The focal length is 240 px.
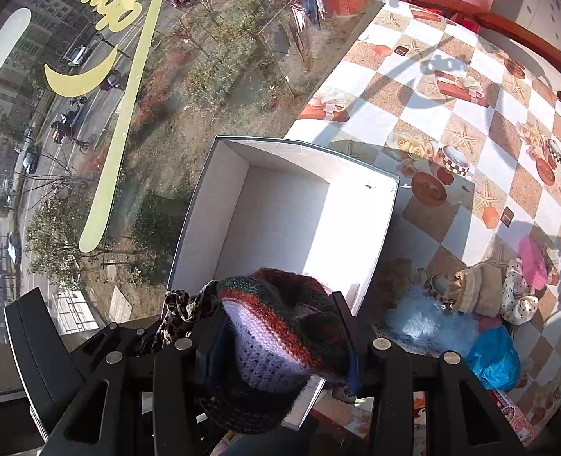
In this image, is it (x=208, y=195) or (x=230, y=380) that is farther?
(x=208, y=195)

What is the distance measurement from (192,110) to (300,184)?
1097 millimetres

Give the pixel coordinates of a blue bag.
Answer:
[492,356]

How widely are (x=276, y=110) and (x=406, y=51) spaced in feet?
2.686

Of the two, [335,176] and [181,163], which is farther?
[181,163]

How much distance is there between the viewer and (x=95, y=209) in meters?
0.244

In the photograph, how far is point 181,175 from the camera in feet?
3.585

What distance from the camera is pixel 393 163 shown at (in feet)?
0.944

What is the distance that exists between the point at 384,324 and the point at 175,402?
10.15 inches

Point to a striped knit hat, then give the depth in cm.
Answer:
(273, 359), 7.9 cm

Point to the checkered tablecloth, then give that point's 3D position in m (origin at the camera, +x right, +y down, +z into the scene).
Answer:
[457, 105], at (0.267, -0.189, 0.258)

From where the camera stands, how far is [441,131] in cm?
26.7

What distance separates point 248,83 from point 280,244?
3.634 ft

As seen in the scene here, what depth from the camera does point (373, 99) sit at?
30.1 cm

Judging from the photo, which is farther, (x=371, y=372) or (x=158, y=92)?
(x=158, y=92)

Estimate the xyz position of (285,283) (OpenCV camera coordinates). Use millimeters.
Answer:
(3, 26, 110)

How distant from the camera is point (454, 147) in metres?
0.260

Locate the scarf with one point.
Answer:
(180, 309)

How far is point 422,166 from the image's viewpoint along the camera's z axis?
27.5 centimetres

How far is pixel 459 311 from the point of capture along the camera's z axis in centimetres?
22.3

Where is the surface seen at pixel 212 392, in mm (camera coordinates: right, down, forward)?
(-23, 54, 64)
